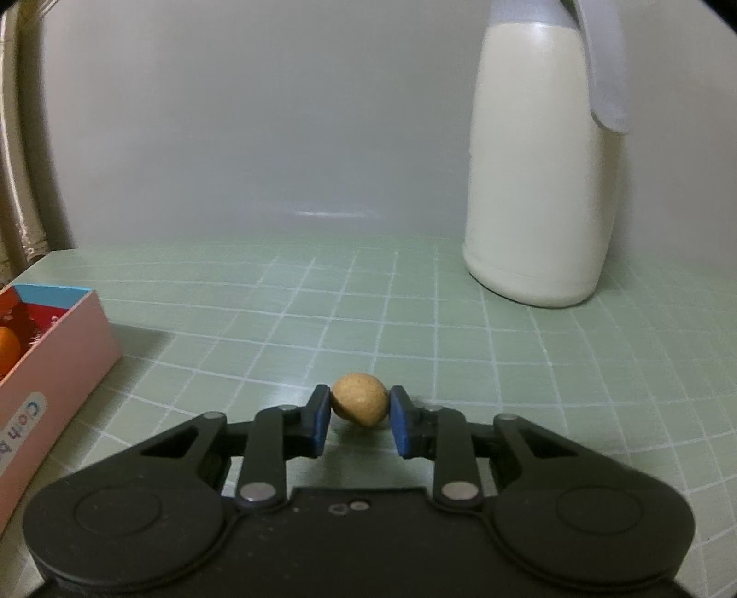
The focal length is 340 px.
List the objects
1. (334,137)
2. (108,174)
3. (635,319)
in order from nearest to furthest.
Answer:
(635,319), (334,137), (108,174)

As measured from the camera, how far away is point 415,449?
0.308 ft

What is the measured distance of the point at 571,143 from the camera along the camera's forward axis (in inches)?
6.70

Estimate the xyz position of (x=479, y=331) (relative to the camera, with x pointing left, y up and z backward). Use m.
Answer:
(-0.083, -0.013, -0.229)

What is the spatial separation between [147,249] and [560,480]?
492mm

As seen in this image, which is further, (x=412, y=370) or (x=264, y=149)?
(x=264, y=149)

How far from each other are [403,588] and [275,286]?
10.86 inches

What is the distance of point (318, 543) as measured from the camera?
0.045 m

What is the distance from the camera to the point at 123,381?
197 mm

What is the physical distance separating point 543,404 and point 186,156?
0.472 meters

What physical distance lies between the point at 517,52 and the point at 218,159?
35.5 centimetres

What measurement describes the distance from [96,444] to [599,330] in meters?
0.357

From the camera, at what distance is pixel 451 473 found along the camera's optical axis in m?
0.064

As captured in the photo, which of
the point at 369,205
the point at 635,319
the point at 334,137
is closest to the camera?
the point at 635,319

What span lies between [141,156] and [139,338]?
323 millimetres

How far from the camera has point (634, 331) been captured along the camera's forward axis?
0.212 m

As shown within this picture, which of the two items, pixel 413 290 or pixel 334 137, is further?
pixel 334 137

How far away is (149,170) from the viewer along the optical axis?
0.400m

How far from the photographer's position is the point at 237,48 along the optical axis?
0.954 feet

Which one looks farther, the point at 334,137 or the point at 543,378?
the point at 334,137

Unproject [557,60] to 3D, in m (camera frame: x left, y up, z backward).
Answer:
(-0.124, 0.159, -0.145)

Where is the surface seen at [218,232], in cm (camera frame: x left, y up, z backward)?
(19.4, 11.0, -43.4)

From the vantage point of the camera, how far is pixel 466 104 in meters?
0.286
